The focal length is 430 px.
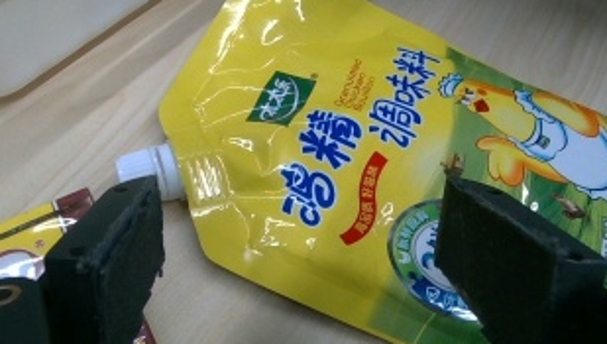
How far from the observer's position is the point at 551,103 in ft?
0.64

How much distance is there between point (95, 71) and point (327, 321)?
0.15 metres

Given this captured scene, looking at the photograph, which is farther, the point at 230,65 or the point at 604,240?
the point at 230,65

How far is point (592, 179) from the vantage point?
0.17m

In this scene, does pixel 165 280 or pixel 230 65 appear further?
pixel 230 65

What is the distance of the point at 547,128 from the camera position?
0.18 m

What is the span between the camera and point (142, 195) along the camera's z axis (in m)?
0.09

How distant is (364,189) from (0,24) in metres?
0.14

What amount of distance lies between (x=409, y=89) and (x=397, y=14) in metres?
0.08

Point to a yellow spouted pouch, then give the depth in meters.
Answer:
[358, 158], 0.165 meters

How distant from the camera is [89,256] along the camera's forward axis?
63mm

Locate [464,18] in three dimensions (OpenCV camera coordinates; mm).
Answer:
(92, -88, 255)

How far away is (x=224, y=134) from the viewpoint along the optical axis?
16.7 cm

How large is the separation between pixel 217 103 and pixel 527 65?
171mm

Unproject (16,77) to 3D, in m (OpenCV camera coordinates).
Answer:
(-0.118, -0.039, 0.164)

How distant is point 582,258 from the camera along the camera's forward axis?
67 mm

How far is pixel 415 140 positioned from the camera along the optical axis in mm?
171

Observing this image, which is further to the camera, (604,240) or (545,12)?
(545,12)
